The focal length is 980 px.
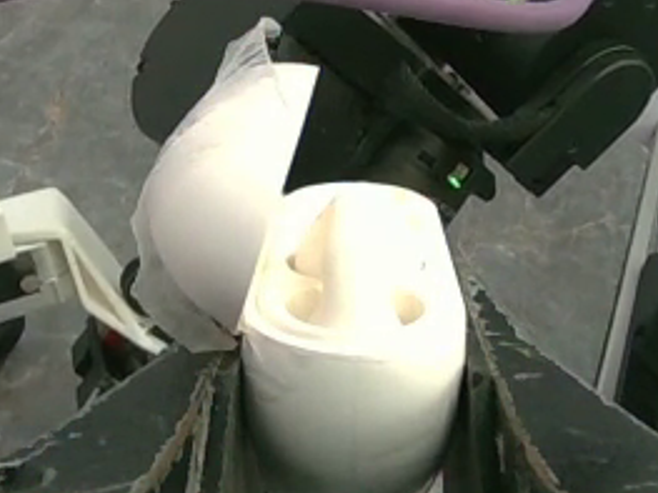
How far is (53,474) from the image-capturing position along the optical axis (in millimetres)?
79

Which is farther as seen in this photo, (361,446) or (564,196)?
(564,196)

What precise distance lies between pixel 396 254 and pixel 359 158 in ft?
0.594

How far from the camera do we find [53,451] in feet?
0.281

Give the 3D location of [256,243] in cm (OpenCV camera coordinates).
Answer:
(-0.9, 0.0, 11.9)

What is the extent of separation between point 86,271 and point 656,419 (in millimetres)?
339

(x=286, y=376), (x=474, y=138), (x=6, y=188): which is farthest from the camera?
(x=6, y=188)

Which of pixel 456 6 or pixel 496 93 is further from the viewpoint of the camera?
pixel 496 93

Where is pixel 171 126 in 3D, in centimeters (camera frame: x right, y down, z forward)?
(-4.3, -3.3, 27.1)

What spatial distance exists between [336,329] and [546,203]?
595 millimetres

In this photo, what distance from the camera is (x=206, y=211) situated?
0.403 ft

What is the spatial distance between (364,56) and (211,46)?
0.141 feet

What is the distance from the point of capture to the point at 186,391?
10.0 centimetres

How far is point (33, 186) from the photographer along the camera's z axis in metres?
0.564

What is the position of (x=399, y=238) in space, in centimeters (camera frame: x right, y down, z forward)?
(0.8, -0.1, 11.6)

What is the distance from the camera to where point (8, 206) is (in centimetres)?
29.9

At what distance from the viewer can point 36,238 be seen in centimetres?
29.5

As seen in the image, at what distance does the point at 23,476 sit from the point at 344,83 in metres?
0.213

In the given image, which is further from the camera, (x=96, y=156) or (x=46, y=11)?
(x=46, y=11)

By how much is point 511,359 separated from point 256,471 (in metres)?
0.031

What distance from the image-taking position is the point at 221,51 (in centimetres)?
26.9

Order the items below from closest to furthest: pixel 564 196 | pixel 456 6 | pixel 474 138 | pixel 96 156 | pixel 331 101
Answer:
pixel 456 6, pixel 331 101, pixel 474 138, pixel 96 156, pixel 564 196

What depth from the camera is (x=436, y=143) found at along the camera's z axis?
310mm
